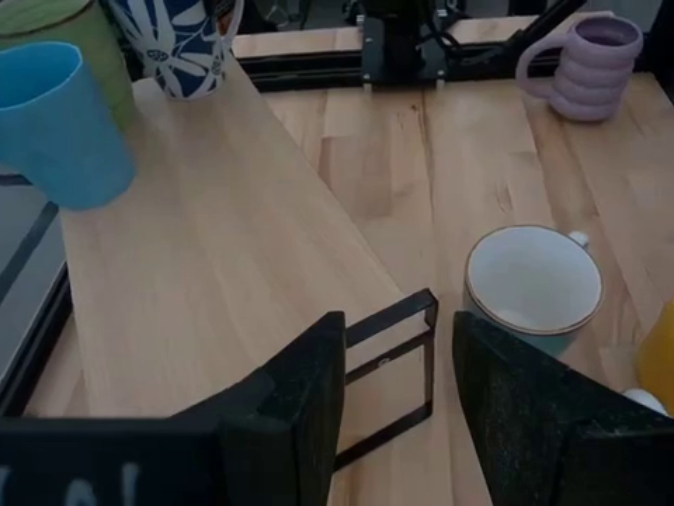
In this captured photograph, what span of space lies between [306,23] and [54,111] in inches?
103.81

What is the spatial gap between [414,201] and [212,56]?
258 millimetres

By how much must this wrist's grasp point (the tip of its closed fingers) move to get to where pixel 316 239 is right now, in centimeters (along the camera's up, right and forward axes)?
(2.9, -3.0, 20.4)

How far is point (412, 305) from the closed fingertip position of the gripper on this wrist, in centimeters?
13.2

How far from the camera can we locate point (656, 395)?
0.34m

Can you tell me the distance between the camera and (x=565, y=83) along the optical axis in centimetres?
55.4

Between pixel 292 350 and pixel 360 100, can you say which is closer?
pixel 292 350

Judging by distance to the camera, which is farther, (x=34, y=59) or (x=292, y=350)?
(x=34, y=59)

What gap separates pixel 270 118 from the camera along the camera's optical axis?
412 mm

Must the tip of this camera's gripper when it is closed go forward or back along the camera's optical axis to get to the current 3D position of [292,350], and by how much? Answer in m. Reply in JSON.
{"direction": "back", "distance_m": 0.025}

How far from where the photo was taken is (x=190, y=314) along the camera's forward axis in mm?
284

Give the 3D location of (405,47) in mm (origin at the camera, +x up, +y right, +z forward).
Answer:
(292, 97, 642)

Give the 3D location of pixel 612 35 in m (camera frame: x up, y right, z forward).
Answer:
(0.264, 0.336, 0.531)

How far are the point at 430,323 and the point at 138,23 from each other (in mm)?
348

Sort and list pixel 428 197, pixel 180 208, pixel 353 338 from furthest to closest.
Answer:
pixel 428 197, pixel 180 208, pixel 353 338

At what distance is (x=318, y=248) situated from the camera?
30.7 centimetres

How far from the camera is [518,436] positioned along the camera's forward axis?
7.1 centimetres

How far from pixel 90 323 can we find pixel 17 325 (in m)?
1.51

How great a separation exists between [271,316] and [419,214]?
0.937ft

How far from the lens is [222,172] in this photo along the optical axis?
37.0 centimetres

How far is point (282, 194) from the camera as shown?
34.5cm

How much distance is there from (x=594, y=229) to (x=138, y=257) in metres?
0.44

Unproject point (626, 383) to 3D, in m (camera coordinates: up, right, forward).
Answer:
(-0.111, 0.247, 0.369)

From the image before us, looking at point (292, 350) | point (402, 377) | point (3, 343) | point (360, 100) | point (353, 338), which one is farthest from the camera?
point (3, 343)

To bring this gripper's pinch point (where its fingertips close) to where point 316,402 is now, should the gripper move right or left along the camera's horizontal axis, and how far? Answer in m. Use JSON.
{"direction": "left", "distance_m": 0.020}

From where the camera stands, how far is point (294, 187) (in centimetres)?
34.9

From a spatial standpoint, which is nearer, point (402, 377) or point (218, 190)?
point (218, 190)
